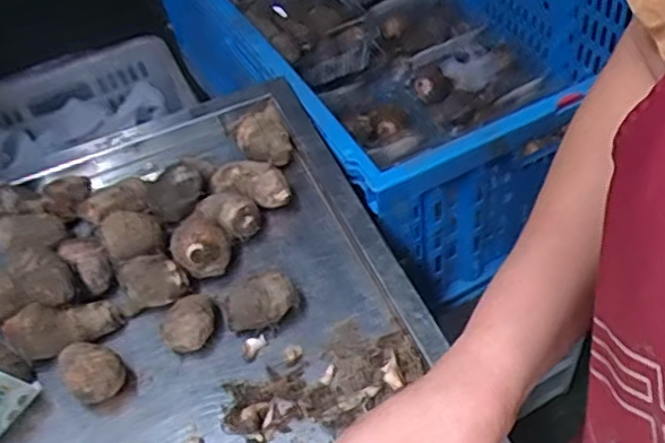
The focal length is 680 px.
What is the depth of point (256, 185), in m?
0.527
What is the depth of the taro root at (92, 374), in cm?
45.6
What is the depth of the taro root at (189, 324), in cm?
47.8
